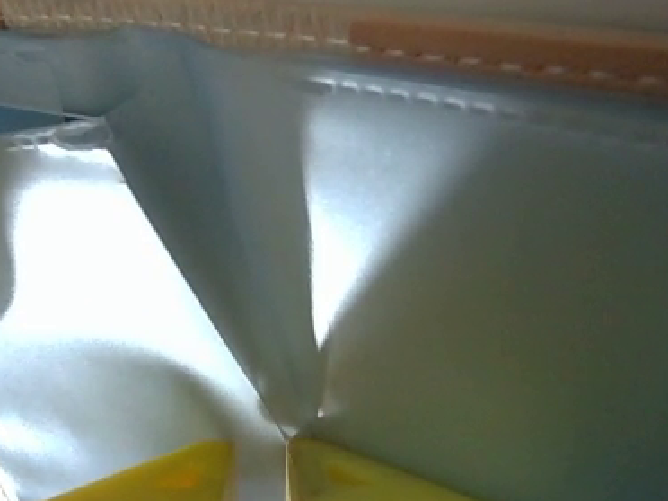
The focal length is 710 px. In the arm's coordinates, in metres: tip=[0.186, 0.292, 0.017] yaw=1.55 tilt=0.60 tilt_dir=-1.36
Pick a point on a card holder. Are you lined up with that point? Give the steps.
Card holder: at (544, 43)
Where the gripper would land, going straight down: (263, 474)
Gap right in the picture ~ 0.022 m
Gap up in the picture ~ 0.063 m
Picture right, in the arm's axes = (cos(yaw), sin(yaw)) = (cos(1.55), sin(1.55)) = (0.021, 1.000)
Picture up, in the arm's axes = (-sin(yaw), cos(yaw)) = (-1.000, 0.021)
Move = gap right * picture right + gap up * picture up = 0.022 * (0.021, 1.000) + 0.063 * (-1.000, 0.021) = (-0.063, 0.023) m
Goal = tip + move = (0.186, 0.292) + (-0.063, 0.023) = (0.123, 0.315) m
Distance to move = sqrt((-0.063)**2 + 0.023**2) = 0.067 m
Lined up (within 0.02 m)? 0.067 >= 0.02, so no
